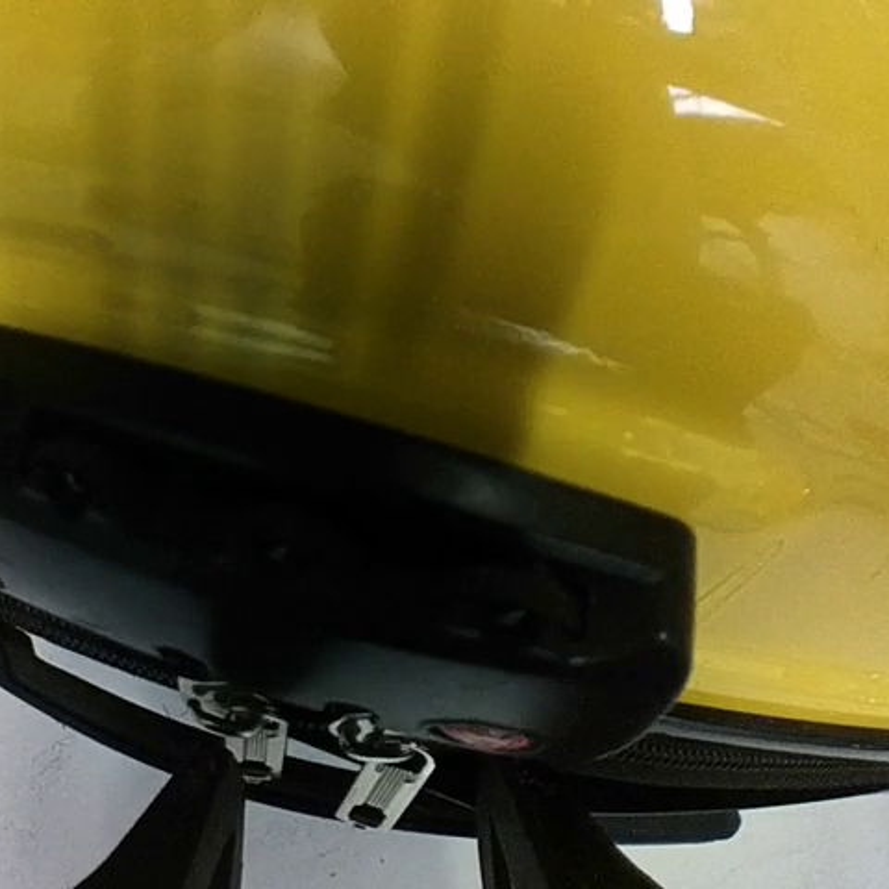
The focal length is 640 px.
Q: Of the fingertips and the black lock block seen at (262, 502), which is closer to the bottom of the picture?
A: the fingertips
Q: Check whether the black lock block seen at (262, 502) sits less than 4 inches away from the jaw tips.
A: yes
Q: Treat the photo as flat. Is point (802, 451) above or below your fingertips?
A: above
